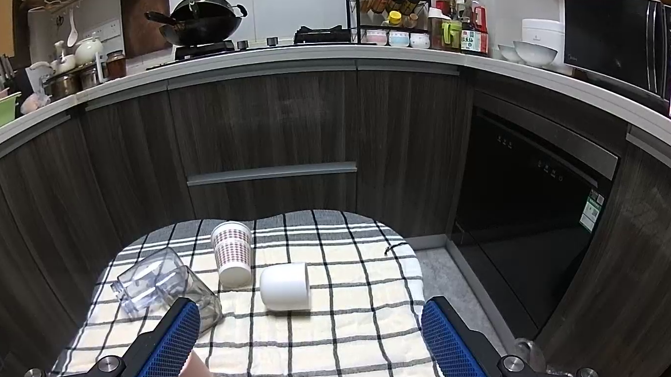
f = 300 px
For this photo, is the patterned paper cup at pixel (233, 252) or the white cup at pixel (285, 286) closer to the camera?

the white cup

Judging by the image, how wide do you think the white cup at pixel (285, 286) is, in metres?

roughly 0.069 m

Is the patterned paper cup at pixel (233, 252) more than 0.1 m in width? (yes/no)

no

